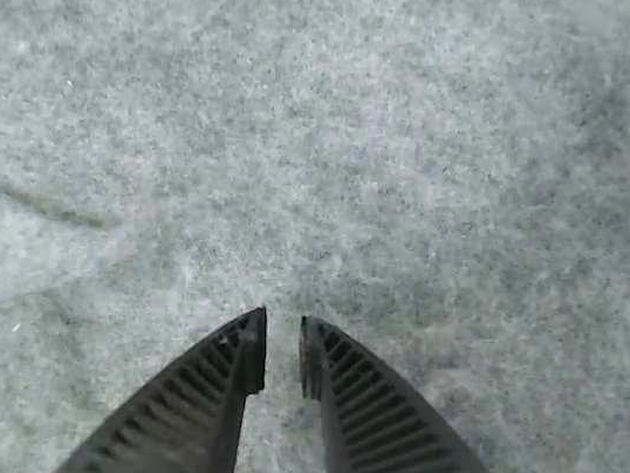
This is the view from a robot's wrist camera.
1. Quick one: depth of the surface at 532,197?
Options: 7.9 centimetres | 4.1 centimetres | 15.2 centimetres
15.2 centimetres
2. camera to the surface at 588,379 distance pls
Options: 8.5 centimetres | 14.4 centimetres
14.4 centimetres
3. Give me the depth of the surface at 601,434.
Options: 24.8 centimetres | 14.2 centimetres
14.2 centimetres
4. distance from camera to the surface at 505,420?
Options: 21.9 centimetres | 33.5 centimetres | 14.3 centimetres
14.3 centimetres
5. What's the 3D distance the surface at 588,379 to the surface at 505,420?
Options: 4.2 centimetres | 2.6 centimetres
2.6 centimetres
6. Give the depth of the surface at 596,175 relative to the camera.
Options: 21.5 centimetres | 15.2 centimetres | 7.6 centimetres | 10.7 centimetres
15.2 centimetres
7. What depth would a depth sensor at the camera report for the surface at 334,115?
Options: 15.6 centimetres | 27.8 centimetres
15.6 centimetres
